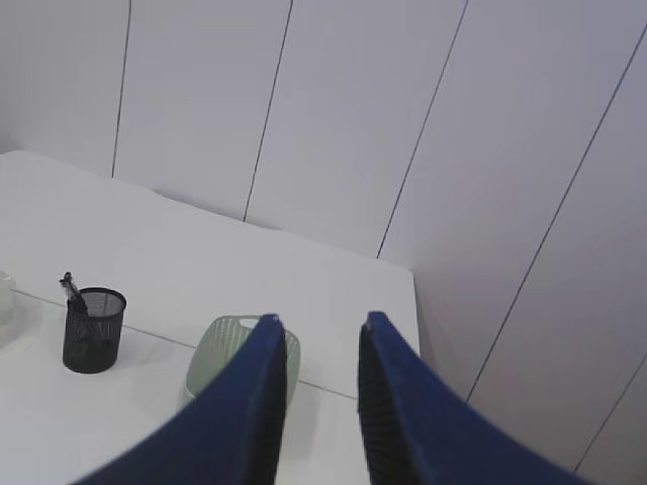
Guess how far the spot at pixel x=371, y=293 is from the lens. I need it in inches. 48.2in
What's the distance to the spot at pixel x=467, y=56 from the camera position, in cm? 116.4cm
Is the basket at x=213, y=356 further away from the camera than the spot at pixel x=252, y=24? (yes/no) No
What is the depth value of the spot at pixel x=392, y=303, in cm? 120.3cm
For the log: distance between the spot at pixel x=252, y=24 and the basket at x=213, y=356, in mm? 794mm
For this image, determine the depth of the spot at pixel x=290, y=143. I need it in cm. 130.7cm
